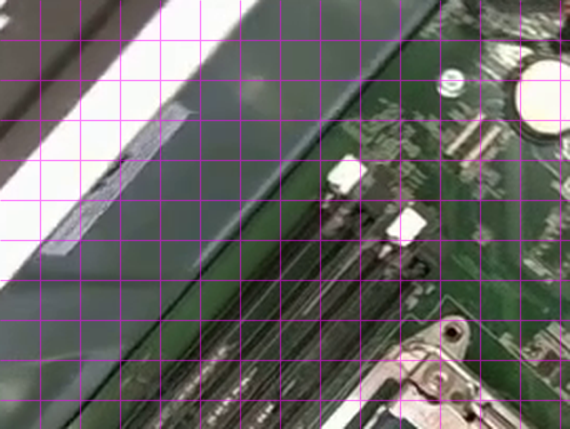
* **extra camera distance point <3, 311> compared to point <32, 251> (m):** 0.04
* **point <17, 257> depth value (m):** 0.09
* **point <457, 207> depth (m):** 0.23
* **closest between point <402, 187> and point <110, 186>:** point <110, 186>
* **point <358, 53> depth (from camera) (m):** 0.20
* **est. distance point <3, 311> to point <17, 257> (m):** 0.05
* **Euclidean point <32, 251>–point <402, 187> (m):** 0.16
